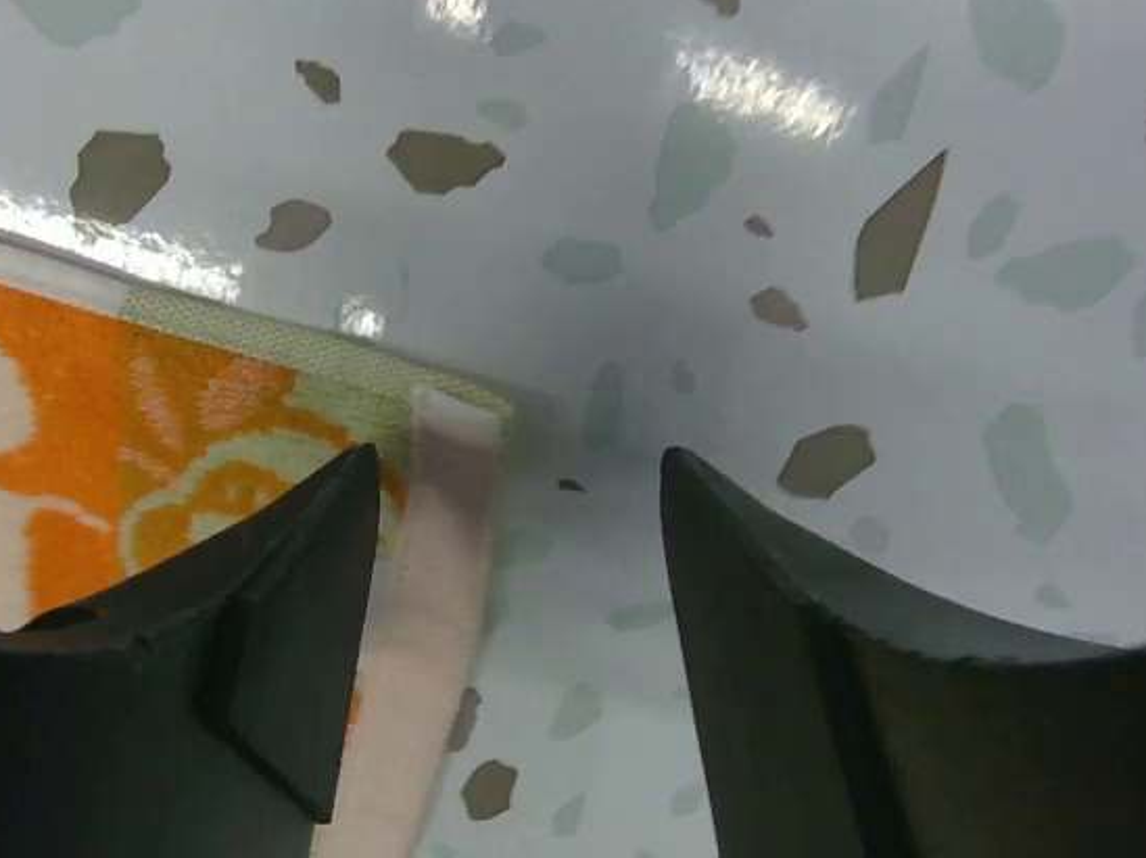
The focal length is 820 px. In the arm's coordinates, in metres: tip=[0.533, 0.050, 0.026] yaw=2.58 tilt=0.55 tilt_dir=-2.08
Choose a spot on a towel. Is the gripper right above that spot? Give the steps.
Towel: at (57, 424)
Spot straight below the gripper: (520, 445)
Offset right in the picture: about -0.092 m
Offset up in the picture: about 0.002 m
Picture right, in the arm's axes = (cos(yaw), sin(yaw)) = (cos(2.58), sin(2.58)) = (-0.846, 0.533)
Picture up, in the arm's axes = (-sin(yaw), cos(yaw)) = (-0.533, -0.846)
Move = offset right * picture right + offset up * picture up = -0.092 * (-0.846, 0.533) + 0.002 * (-0.533, -0.846) = (0.077, -0.051) m
New position = tip + move = (0.533, 0.050) + (0.077, -0.051) = (0.610, -0.001) m
Distance to move = sqrt(0.077^2 + (-0.051)^2) = 0.092 m
Lined up (within 0.02 m)? 0.092 >= 0.02, so no
